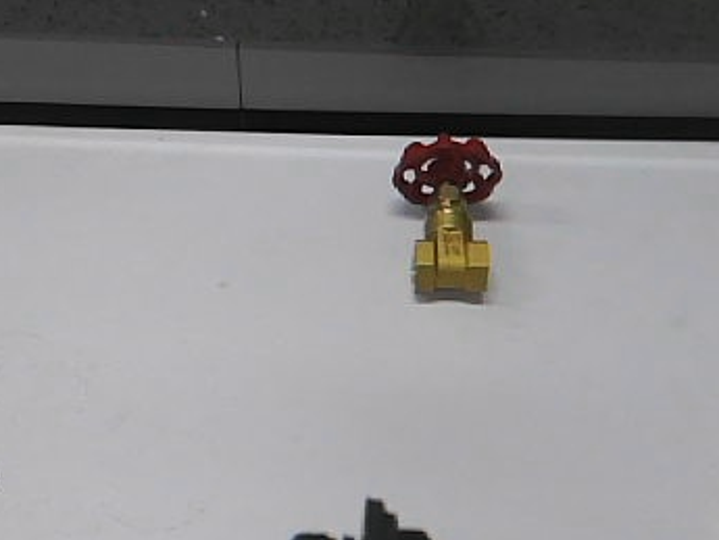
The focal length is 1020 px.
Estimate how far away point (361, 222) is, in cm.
50.9
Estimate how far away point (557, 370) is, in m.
0.449
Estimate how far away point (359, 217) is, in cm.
51.1
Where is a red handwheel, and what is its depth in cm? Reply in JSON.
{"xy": [463, 161], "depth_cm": 49.0}
